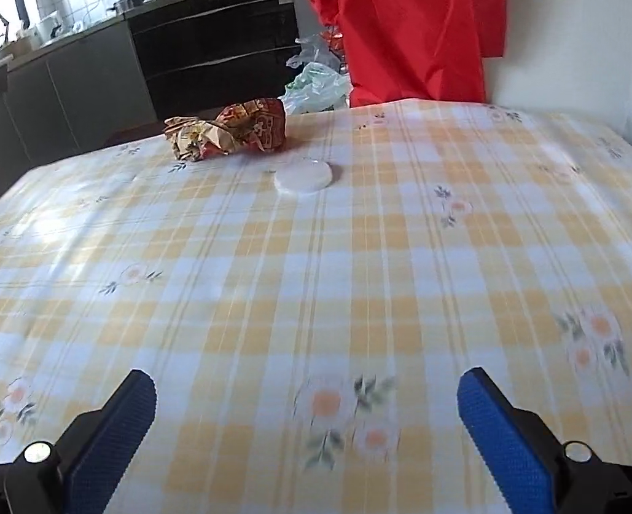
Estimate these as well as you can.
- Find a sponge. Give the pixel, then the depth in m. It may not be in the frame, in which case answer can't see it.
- can't see it
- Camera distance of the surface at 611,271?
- about 0.259 metres
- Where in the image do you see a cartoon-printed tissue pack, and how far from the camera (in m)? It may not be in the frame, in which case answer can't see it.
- can't see it
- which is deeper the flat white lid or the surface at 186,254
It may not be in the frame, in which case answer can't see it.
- the flat white lid
